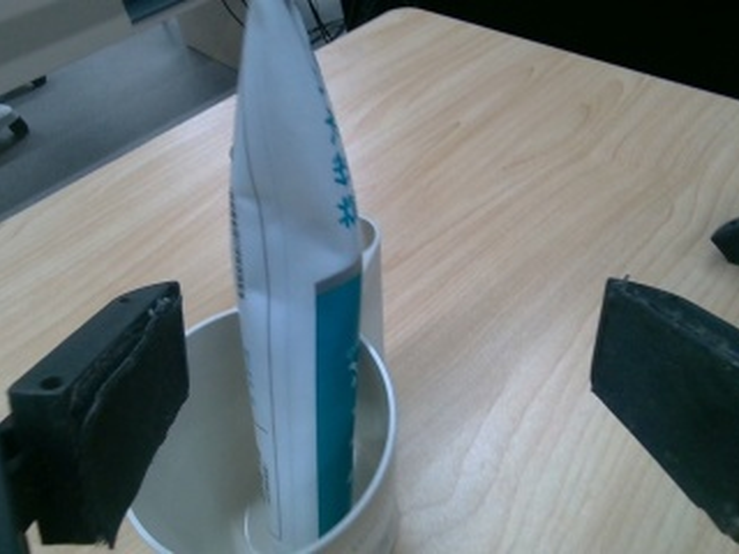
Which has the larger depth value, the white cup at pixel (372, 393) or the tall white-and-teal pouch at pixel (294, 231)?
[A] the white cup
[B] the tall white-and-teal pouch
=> A
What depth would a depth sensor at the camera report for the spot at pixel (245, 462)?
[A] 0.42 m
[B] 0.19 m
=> B
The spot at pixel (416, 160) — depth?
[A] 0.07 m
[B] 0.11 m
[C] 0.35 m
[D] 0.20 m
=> C
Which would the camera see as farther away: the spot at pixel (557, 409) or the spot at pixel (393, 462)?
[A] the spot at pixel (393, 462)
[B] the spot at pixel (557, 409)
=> B
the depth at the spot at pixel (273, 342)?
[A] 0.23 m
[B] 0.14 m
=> B
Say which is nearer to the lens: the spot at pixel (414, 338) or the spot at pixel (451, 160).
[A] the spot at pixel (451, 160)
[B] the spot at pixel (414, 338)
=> B
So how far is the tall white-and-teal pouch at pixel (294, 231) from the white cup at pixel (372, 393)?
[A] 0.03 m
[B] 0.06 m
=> B
